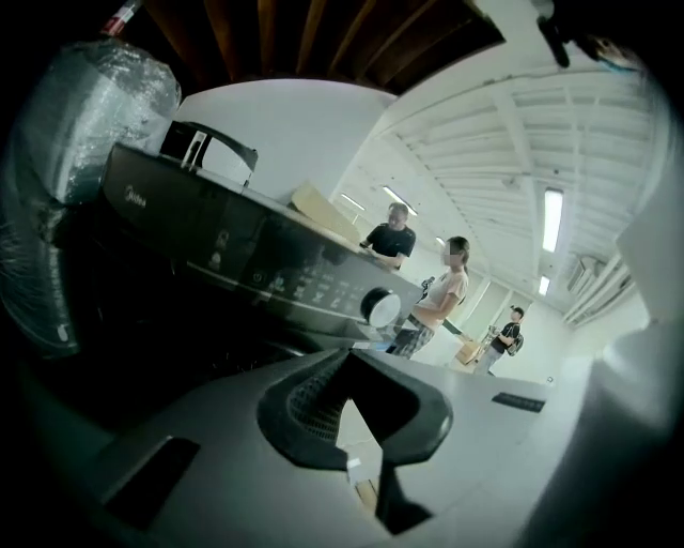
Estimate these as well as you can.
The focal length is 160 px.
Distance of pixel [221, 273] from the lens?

15.6 cm

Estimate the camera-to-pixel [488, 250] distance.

343.6 cm

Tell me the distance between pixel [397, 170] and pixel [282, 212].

350.0 cm

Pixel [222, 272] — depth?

15.6 cm

